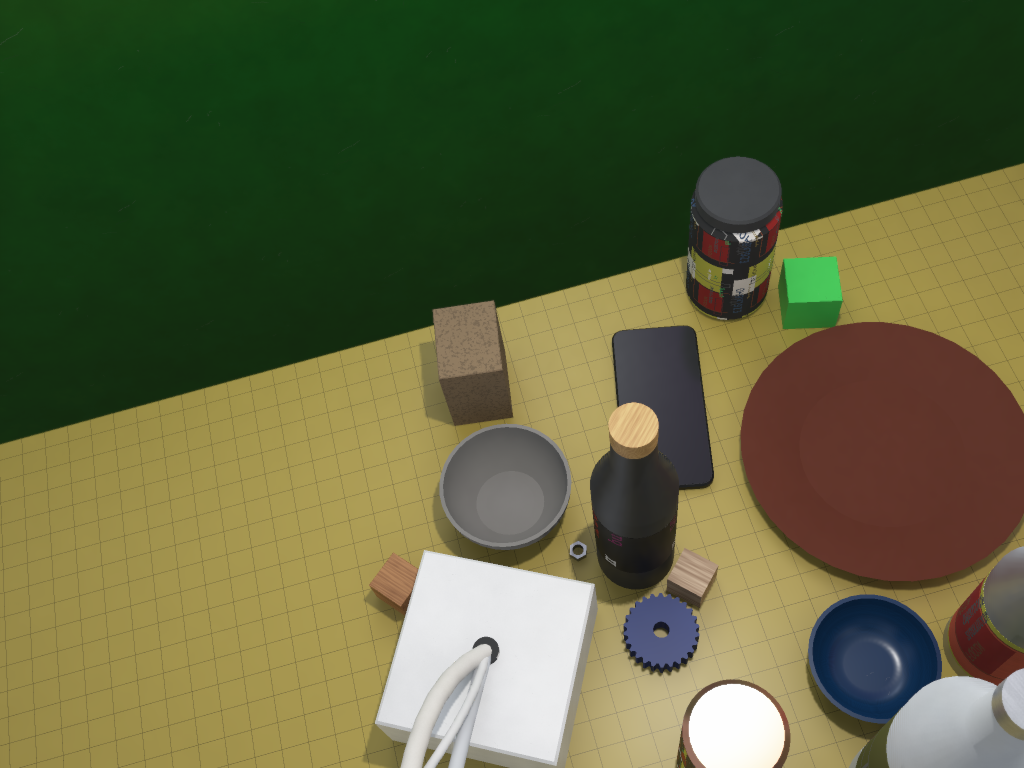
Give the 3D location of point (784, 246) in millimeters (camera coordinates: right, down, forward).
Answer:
(242, -122, 993)

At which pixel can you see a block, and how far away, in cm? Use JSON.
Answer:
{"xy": [395, 583], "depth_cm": 85.1}

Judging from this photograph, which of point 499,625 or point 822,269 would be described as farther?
point 822,269

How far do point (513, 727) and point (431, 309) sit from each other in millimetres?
777

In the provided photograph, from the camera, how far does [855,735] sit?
0.796m

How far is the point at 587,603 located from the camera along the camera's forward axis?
2.601ft

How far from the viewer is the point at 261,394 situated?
0.977m

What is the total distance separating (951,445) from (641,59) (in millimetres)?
515

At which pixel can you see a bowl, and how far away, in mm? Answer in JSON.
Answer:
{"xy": [505, 486], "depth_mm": 908}

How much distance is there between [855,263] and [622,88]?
0.346 metres

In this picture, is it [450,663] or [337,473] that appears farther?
[337,473]

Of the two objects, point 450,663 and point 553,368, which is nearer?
point 450,663

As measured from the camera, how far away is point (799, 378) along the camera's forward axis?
918 mm

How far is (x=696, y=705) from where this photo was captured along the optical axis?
69.8 centimetres

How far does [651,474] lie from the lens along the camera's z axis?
709 mm

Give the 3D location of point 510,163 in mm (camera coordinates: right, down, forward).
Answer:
(-2, -245, 1243)

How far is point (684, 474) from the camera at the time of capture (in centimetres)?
89.3

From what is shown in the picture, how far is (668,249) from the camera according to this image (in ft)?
4.831

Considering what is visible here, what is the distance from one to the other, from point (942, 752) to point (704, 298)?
1.477ft
